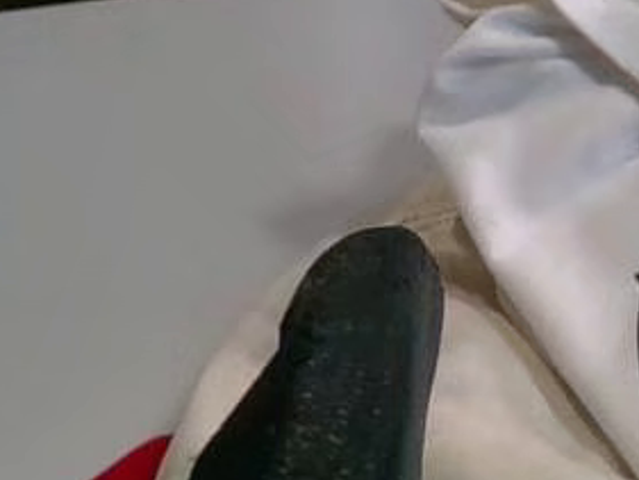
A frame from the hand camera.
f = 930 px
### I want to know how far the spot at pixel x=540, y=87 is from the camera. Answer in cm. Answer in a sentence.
Along the camera's viewing axis, the spot at pixel x=540, y=87 is 23.6 cm out.

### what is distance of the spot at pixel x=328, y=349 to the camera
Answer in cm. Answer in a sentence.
Seen from the camera, the spot at pixel x=328, y=349 lies at a depth of 7.3 cm.

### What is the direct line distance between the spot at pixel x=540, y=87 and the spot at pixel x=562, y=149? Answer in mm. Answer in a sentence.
The real-world distance between the spot at pixel x=540, y=87 and the spot at pixel x=562, y=149 is approximately 23 mm.

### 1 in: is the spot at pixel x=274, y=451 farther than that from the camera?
Yes.

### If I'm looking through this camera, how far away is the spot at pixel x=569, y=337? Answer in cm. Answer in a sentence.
From the lens, the spot at pixel x=569, y=337 is about 17.6 cm away.

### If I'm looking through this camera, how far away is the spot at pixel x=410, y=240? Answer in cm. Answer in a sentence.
From where the picture was taken, the spot at pixel x=410, y=240 is about 9.9 cm away.

